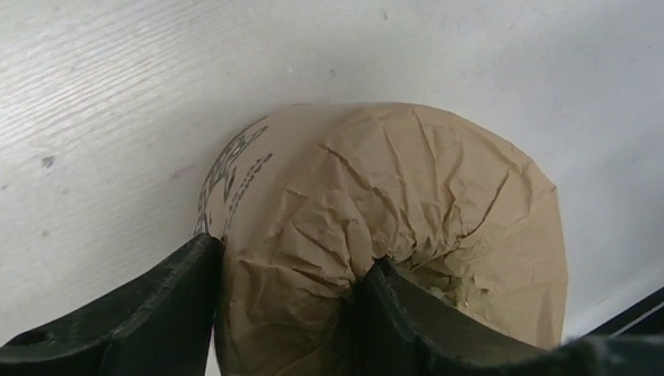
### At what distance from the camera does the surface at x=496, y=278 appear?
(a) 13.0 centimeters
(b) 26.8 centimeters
a

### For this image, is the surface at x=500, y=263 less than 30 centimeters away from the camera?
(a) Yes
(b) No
a

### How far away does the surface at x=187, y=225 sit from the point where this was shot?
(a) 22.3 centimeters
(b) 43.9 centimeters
a

